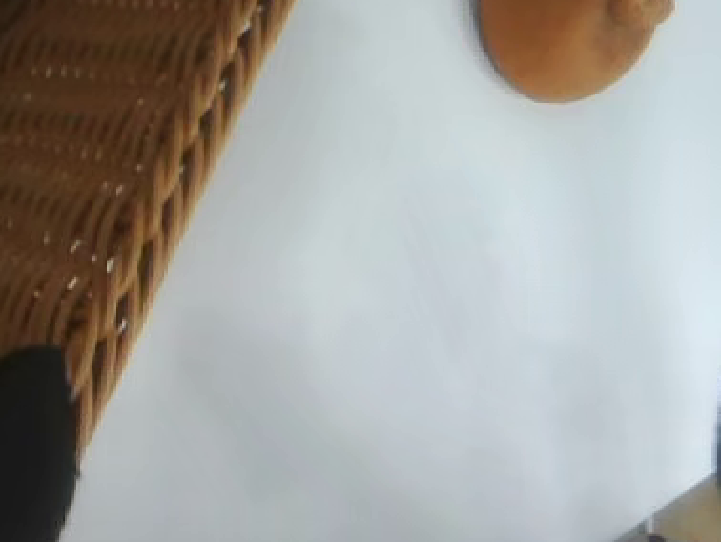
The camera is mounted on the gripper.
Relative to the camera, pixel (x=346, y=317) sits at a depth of 39.9 cm.
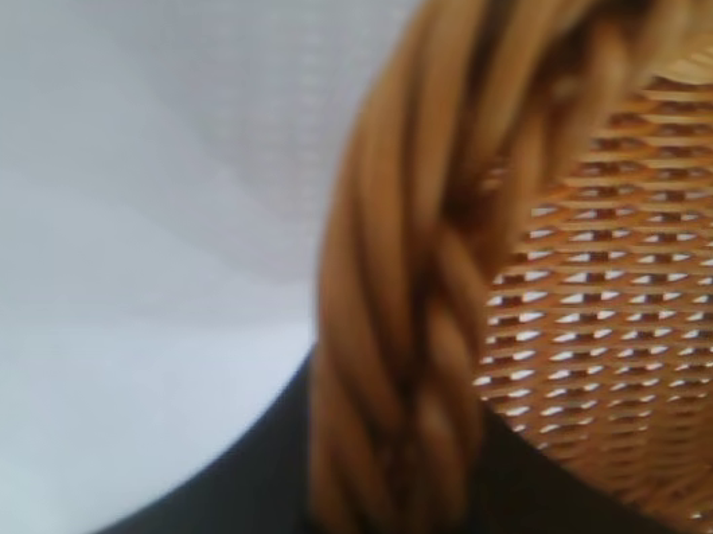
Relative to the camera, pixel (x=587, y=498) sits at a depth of 7.0 cm.
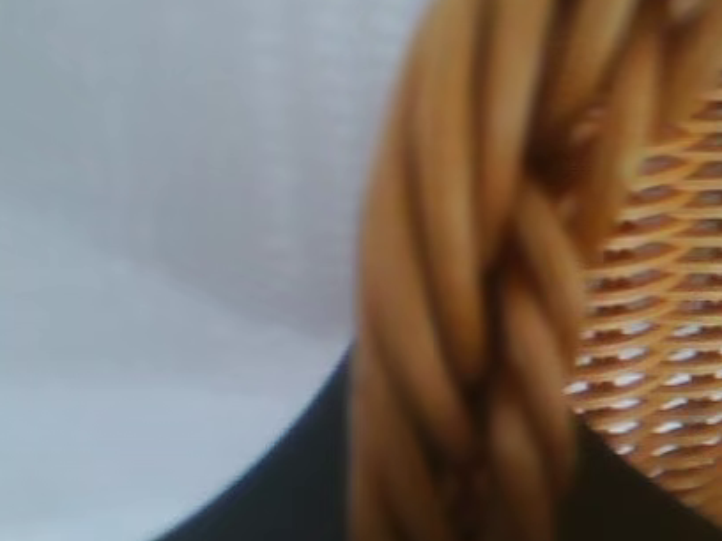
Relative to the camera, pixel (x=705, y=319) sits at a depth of 16.1 cm.
